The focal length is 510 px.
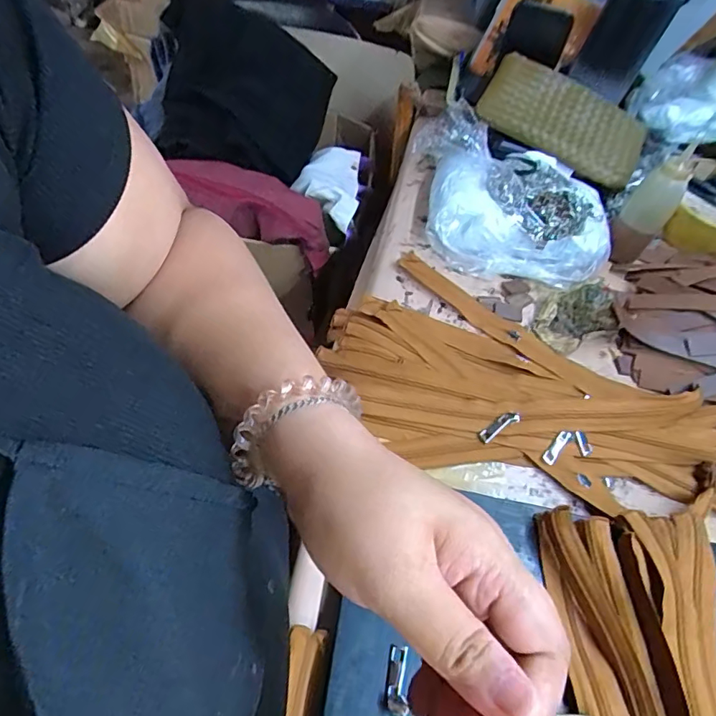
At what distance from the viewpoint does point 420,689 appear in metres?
0.216

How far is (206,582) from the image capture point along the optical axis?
186mm

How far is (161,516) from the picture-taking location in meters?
0.174

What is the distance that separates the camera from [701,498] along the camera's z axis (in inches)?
16.67

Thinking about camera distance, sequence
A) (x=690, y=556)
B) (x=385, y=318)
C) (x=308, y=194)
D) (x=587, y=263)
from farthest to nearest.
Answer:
(x=308, y=194)
(x=587, y=263)
(x=385, y=318)
(x=690, y=556)

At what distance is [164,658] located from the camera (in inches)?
6.36

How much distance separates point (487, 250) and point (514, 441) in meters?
0.222

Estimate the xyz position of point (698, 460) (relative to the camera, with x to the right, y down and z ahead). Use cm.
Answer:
(30.0, 9.0, 45.1)

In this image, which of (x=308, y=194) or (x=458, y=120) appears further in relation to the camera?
(x=308, y=194)

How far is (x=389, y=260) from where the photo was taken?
573 millimetres

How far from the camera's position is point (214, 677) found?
0.577 ft

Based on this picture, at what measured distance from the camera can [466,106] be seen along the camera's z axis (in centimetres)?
63.4

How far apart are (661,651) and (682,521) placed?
0.333 feet

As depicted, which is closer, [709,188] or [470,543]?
[470,543]

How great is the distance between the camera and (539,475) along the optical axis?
443mm

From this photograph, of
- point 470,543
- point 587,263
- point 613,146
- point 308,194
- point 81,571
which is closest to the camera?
point 81,571

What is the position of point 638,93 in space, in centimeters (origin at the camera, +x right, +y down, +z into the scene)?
(38.1, -35.9, 69.5)

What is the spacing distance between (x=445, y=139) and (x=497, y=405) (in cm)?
34.8

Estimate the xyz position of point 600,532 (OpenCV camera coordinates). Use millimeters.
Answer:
(177, 128, 374)

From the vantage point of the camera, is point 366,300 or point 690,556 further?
point 366,300

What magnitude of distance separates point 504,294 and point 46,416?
490 millimetres

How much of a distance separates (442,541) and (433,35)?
0.819 meters

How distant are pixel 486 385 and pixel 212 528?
33.0 centimetres
